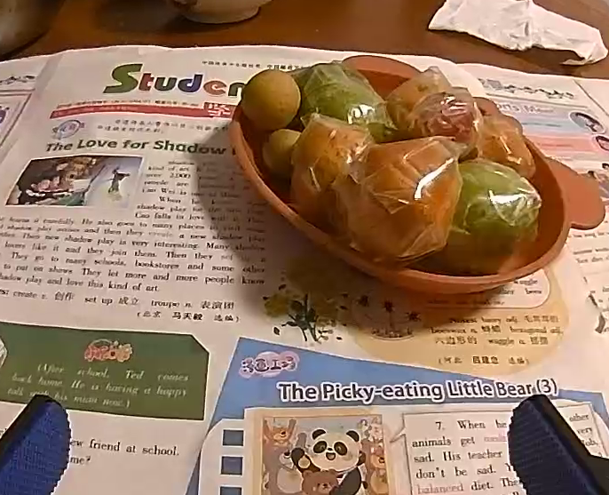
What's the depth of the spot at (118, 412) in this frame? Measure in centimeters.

I'd say 15.9 centimeters.

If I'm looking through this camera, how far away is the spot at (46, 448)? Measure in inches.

Approximately 3.8 inches.

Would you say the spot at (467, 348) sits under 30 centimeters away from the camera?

Yes

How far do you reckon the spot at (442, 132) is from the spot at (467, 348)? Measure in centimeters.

Looks like 8.0 centimeters.

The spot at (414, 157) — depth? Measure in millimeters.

It's about 166 millimeters away.

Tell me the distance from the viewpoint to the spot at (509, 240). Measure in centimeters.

Around 19.3 centimeters.

